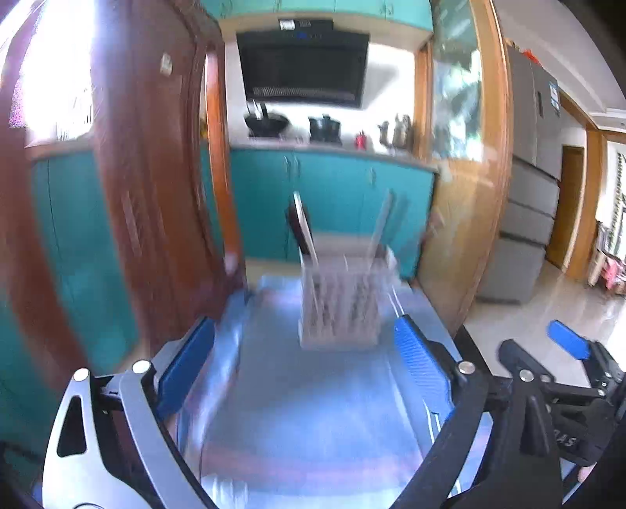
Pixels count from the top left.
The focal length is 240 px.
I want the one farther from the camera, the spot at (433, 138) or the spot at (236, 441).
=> spot at (433, 138)
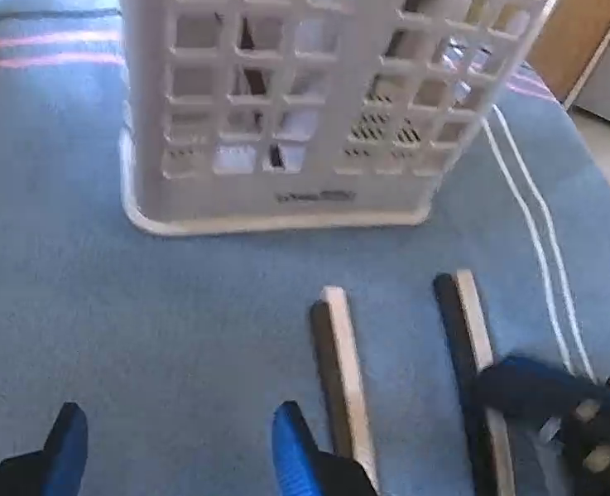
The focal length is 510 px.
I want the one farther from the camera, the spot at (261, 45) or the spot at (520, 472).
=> spot at (520, 472)
